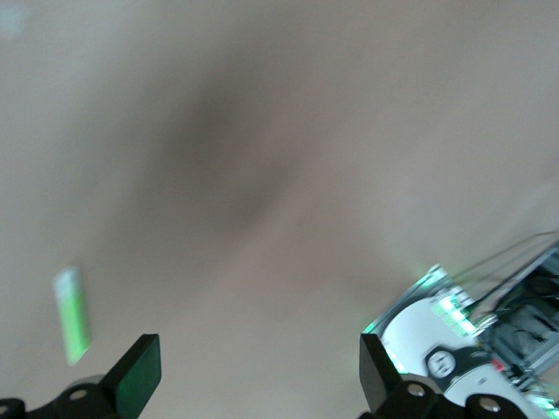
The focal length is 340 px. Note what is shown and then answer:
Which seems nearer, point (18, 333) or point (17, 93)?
point (17, 93)

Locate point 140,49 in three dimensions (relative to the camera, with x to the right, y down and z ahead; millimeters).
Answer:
(-128, -148, 303)

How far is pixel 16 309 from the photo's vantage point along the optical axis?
383 mm

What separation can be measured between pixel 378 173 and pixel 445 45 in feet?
0.56

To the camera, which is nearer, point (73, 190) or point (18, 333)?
point (73, 190)

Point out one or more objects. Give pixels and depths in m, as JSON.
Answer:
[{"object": "green pen", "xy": [72, 315], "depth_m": 0.405}]

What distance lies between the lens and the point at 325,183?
1.440 feet

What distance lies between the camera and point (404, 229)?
52.7 centimetres

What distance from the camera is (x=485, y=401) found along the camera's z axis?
96 mm

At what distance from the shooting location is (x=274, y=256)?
0.47m

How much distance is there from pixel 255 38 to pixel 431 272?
491 millimetres

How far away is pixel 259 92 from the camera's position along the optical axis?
1.168 ft

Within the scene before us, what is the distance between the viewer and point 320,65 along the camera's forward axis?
36.3 cm

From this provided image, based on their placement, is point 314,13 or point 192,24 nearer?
point 192,24

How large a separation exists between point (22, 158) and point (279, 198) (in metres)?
0.27

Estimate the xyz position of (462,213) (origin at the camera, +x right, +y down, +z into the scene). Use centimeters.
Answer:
(29.8, 0.0, 55.6)

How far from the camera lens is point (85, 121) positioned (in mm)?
316

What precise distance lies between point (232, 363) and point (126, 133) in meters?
0.40
